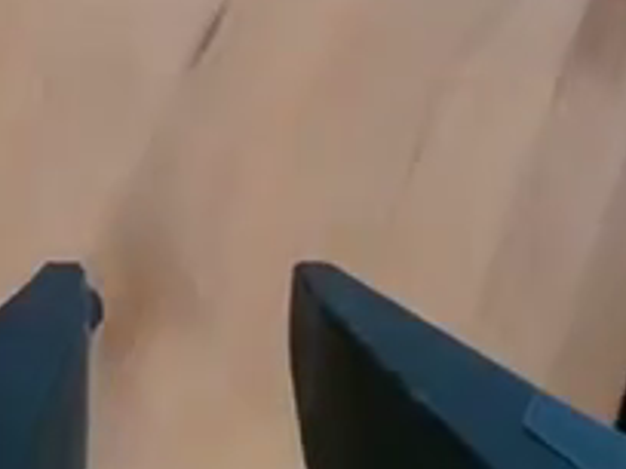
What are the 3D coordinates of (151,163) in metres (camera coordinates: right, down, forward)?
(-0.045, -0.019, 0.273)

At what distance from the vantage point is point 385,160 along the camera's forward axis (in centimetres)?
33.2

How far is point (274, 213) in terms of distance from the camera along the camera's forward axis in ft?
0.994

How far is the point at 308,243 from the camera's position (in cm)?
31.2

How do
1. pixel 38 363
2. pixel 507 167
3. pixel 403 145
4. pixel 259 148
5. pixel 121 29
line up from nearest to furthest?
pixel 38 363 → pixel 121 29 → pixel 259 148 → pixel 403 145 → pixel 507 167

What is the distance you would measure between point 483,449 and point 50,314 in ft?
0.131

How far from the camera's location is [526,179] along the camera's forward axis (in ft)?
1.243

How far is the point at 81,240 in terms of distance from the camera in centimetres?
26.0

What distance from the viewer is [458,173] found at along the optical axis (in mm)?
356

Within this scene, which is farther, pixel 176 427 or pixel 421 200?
pixel 421 200

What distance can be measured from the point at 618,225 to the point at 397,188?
0.119 metres

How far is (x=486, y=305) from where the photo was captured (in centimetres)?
36.8

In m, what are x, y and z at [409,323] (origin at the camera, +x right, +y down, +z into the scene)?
(0.008, 0.008, 0.094)

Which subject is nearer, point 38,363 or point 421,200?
point 38,363

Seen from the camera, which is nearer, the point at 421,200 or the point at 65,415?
the point at 65,415

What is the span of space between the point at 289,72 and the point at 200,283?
0.070 m

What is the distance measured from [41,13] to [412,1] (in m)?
0.137

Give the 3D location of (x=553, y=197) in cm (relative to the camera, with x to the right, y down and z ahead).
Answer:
(8.5, -1.4, 39.0)

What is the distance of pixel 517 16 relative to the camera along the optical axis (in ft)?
1.219

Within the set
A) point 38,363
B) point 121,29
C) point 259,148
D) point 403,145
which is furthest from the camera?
point 403,145

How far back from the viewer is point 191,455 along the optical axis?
0.945ft

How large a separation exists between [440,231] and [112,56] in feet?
0.450

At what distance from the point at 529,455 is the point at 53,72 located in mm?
204
